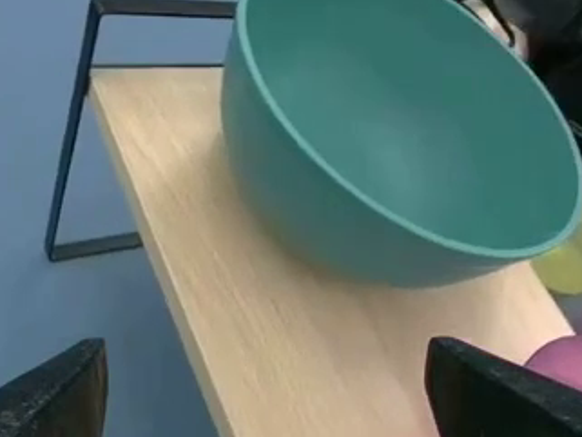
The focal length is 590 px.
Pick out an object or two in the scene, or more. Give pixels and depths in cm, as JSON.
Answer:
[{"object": "shelf", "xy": [301, 387], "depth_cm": 21.7}]

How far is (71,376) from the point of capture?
82mm

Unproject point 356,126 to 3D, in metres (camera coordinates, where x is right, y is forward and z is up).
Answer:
(0.031, 0.300, 0.045)

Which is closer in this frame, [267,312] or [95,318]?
[267,312]

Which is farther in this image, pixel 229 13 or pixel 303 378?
pixel 229 13

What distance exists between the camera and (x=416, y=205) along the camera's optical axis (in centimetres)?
29.0

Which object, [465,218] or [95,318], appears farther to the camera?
[95,318]

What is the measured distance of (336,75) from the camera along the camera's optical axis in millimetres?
291

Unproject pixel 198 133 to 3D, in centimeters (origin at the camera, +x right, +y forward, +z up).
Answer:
(-4.2, 26.6, 3.8)

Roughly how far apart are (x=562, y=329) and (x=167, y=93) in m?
0.225

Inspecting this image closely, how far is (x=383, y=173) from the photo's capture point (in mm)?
299

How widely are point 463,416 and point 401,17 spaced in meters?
0.225

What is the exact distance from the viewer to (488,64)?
0.934 ft

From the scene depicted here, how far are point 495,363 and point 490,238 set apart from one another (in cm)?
16.9

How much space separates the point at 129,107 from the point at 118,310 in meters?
0.151

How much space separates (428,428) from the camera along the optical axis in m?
0.235

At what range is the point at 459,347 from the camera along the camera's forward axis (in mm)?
103

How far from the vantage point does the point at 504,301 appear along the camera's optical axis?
299 millimetres
